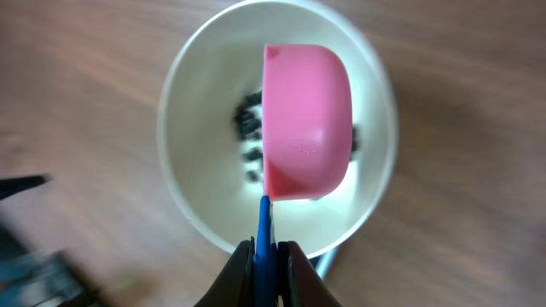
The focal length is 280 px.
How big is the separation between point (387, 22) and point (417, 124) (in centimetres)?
8.8

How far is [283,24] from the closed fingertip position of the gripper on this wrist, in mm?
144

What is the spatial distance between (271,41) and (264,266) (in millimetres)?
169

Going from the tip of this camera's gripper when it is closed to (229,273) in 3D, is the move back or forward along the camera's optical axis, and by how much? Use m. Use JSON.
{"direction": "back", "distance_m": 0.026}

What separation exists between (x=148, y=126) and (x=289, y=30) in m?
0.266

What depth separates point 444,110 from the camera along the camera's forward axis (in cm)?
21.5

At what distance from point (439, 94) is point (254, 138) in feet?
0.505

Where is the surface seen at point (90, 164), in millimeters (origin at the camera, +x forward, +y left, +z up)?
(450, 294, -18)

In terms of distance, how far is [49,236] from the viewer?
21.53 inches

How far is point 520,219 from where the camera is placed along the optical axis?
0.655 ft

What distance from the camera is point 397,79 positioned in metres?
0.228

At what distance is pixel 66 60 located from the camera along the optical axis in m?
0.453

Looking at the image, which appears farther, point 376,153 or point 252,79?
point 252,79

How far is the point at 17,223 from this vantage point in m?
0.610

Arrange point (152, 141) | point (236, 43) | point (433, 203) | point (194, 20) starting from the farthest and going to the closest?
point (152, 141) > point (194, 20) > point (433, 203) > point (236, 43)

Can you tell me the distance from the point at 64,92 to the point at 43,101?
73 millimetres

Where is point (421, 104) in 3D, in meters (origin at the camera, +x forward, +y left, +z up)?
(0.221, -0.122, 0.039)

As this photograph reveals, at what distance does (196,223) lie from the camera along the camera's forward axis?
0.683ft

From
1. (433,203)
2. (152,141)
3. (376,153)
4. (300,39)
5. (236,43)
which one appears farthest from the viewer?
(152,141)

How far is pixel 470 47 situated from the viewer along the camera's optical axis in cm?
20.3

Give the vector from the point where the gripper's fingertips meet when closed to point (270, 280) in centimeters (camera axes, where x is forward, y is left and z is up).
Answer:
(-2.0, 0.0, 0.0)

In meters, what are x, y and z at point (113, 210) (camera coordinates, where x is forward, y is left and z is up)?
(0.434, 0.247, -0.090)

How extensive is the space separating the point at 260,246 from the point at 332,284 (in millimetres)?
227

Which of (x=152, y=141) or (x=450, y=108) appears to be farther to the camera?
(x=152, y=141)

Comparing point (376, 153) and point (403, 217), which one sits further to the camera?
point (403, 217)

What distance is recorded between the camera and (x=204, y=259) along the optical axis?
0.353m

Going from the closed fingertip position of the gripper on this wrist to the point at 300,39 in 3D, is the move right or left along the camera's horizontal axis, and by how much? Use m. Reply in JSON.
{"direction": "right", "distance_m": 0.021}
